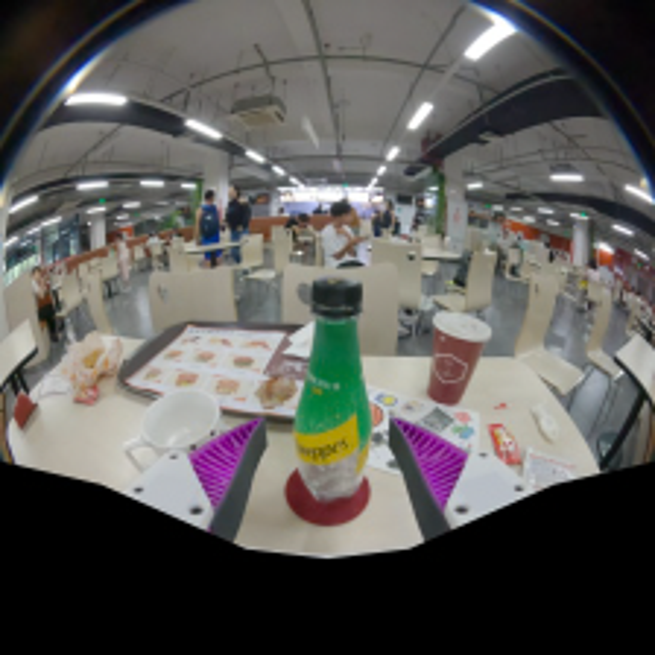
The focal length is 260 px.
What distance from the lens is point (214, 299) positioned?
729mm

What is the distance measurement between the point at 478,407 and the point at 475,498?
1.128 ft

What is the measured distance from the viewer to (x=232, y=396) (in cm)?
36.2

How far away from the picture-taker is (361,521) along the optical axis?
193mm

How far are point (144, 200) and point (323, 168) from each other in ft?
19.533

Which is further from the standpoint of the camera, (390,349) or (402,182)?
(402,182)

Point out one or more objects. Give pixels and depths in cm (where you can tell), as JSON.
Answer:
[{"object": "counter", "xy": [89, 440]}, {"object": "green bottle", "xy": [331, 410], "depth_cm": 13.6}]

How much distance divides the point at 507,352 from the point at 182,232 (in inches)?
321.35

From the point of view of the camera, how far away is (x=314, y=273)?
68.8cm

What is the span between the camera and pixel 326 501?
201 millimetres

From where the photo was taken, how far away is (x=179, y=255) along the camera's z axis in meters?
2.039

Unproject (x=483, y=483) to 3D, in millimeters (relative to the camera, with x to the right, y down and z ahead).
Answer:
(56, 57, 66)

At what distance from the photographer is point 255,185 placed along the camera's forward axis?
7.036 metres

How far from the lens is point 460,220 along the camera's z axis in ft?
17.654

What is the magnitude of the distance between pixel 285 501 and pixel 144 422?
167 mm

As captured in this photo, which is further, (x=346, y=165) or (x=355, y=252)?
(x=346, y=165)

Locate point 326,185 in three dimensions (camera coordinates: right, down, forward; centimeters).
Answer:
(-9.7, -439.5, 715.3)

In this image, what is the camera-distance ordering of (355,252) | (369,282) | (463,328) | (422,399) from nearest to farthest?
(463,328)
(422,399)
(369,282)
(355,252)
